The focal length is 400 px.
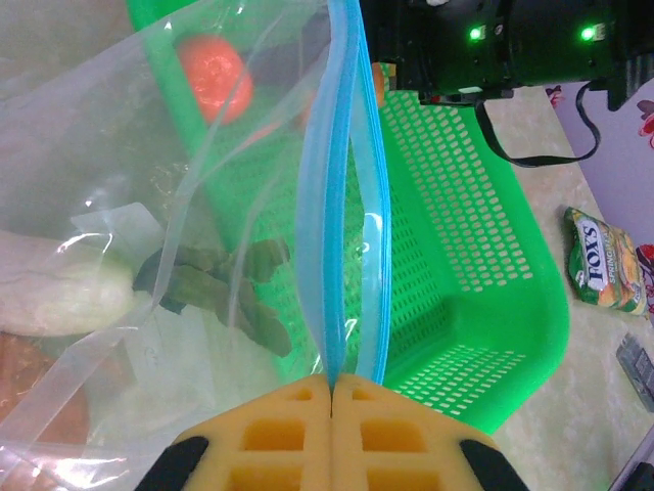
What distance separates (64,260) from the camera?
25.8 cm

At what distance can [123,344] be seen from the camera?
0.253m

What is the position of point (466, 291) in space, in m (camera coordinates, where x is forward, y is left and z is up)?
(0.396, -0.138, -0.045)

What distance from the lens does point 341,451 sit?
0.199 feet

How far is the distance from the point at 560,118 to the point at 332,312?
72.6 centimetres

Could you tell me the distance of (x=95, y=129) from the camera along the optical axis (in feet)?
0.948

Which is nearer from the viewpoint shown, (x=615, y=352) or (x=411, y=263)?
(x=411, y=263)

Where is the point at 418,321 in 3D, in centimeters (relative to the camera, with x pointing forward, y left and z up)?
(37.7, -8.6, -7.2)

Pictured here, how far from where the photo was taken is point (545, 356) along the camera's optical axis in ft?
1.035

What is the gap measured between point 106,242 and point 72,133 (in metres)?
0.084

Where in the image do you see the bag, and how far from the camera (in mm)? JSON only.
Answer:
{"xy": [111, 153], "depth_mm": 291}

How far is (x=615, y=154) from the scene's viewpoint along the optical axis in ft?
2.016

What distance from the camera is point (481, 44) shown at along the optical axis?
222mm

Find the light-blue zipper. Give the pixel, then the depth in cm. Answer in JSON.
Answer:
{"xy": [335, 205], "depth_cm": 10.1}

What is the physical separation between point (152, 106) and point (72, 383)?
7.58 inches

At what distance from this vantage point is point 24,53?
10.85 inches

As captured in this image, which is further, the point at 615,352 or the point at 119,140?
the point at 615,352

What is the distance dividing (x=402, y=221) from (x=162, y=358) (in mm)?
248

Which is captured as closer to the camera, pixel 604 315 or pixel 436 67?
pixel 436 67

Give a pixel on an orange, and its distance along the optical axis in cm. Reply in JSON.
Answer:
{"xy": [216, 77], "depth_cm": 27.3}
